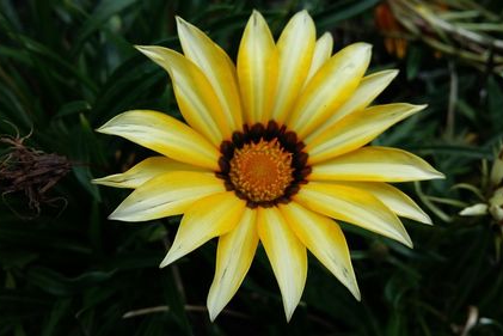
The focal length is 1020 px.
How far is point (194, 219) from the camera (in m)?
0.230
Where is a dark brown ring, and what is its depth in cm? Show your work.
Position in the image: (256, 138)
Endpoints: (220, 150), (311, 168)
Span in the image = √((311 − 220)² + (168 − 150)²) = 93 px
True span ≈ 2.4 cm
Depth = focal length × true span / span in the image = 1020 × 2.4 / 93 = 26.3 cm
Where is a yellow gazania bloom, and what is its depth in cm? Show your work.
Position in the image: (270, 154)
Endpoints: (100, 130), (440, 176)
Span in the image = √((440 − 100)² + (176 − 130)²) = 343 px
True span ≈ 8.3 cm
Depth = focal length × true span / span in the image = 1020 × 8.3 / 343 = 24.7 cm
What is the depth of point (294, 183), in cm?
25.9
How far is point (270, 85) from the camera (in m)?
0.252
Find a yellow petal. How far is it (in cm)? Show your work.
Position in the image: (374, 166)
Endpoints: (312, 169), (441, 173)
Span in the image = √((441 − 312)² + (173 − 169)²) = 129 px
True span ≈ 3.1 cm
Depth = focal length × true span / span in the image = 1020 × 3.1 / 129 = 24.5 cm
